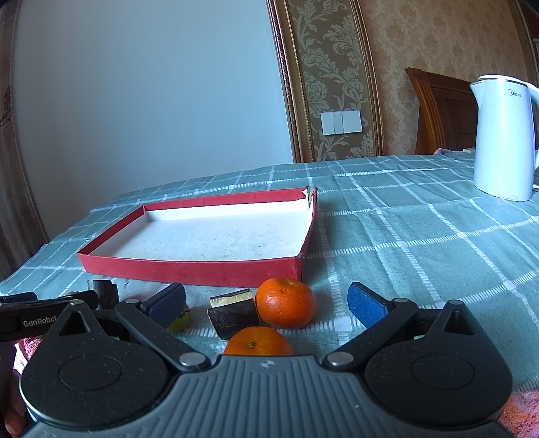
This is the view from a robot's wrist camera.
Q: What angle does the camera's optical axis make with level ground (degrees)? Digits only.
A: 23
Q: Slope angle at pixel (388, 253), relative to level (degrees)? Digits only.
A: 0
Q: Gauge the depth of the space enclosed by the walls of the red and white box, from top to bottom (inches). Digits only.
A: 1.3
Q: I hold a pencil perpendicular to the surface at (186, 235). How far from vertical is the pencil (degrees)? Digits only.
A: 1
